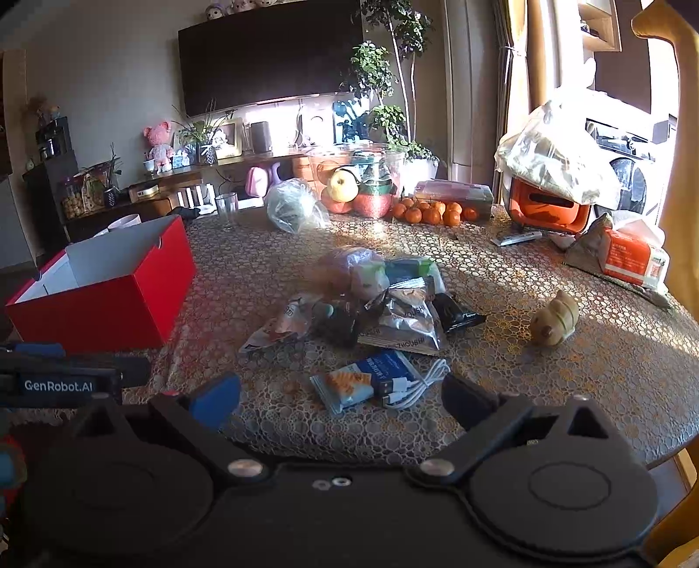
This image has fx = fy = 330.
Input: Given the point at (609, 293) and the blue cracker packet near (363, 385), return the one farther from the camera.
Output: the point at (609, 293)
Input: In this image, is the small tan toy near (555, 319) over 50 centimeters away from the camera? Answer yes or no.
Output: no
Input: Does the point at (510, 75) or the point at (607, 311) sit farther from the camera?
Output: the point at (510, 75)
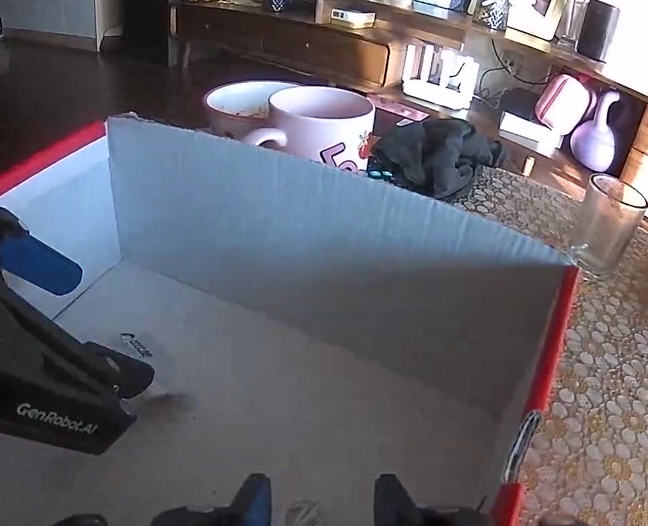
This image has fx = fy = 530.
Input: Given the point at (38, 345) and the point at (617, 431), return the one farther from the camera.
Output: the point at (617, 431)
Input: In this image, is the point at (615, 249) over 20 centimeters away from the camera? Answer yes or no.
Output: yes
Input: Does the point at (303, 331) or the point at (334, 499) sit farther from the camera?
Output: the point at (303, 331)
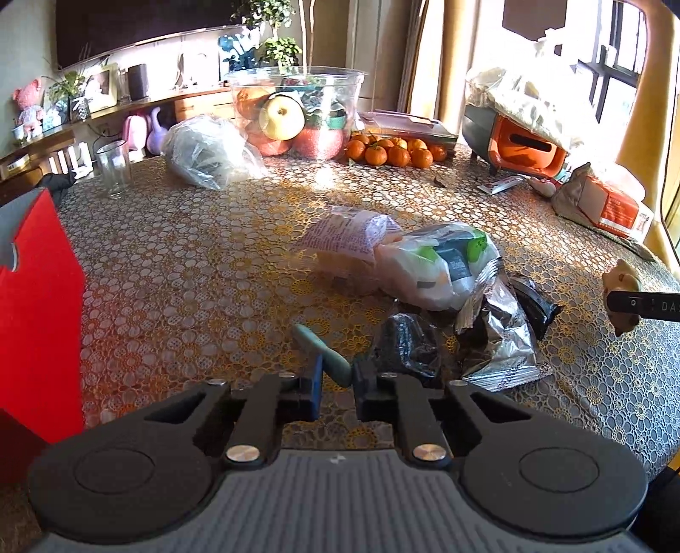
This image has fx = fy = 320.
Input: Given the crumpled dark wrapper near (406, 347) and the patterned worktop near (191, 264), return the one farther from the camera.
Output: the patterned worktop
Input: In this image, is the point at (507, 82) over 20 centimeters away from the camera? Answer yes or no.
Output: yes
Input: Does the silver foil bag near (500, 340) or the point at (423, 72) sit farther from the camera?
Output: the point at (423, 72)
